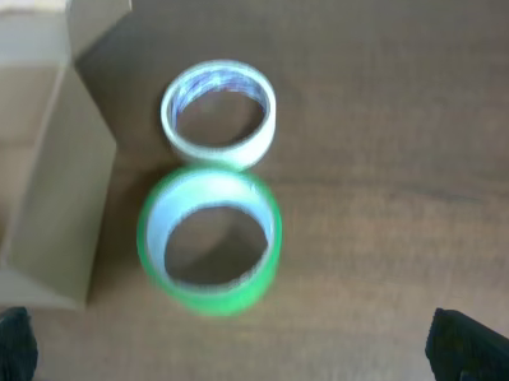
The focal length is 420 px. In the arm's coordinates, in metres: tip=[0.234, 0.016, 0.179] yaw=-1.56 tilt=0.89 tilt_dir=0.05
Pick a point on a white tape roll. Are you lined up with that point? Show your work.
White tape roll: pixel (217, 75)
Spot straight below the gripper: (250, 364)
Offset right in the image ≈ -0.026 m
Offset up in the image ≈ 0.224 m
Image right, in the arm's axes = (cos(yaw), sin(yaw)) = (cos(-1.56), sin(-1.56)) = (0.011, -1.000)
Image up, in the arm's axes = (-sin(yaw), cos(yaw)) = (1.000, 0.011)
Move = offset right · image right + offset up · image up = -0.026 · (0.011, -1.000) + 0.224 · (1.000, 0.011) = (0.224, 0.028) m
Target = tip + move = (0.234, 0.016) + (0.224, 0.028) = (0.458, 0.044) m
Length of the move = √(0.224² + 0.028²) = 0.226 m
Lined up (within 0.02 m)? 0.226 ≥ 0.02, so no
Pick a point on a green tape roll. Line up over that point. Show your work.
Green tape roll: pixel (203, 186)
Spot straight below the gripper: (250, 364)
Offset right in the image ≈ -0.031 m
Offset up in the image ≈ 0.111 m
Image right, in the arm's axes = (cos(yaw), sin(yaw)) = (cos(-1.56), sin(-1.56)) = (0.011, -1.000)
Image up, in the arm's axes = (-sin(yaw), cos(yaw)) = (1.000, 0.011)
Move = offset right · image right + offset up · image up = -0.031 · (0.011, -1.000) + 0.111 · (1.000, 0.011) = (0.111, 0.032) m
Target = tip + move = (0.234, 0.016) + (0.111, 0.032) = (0.345, 0.048) m
Length of the move = √(0.111² + 0.032²) = 0.116 m
Lined up already (within 0.02 m)? 0.116 ≥ 0.02, so no
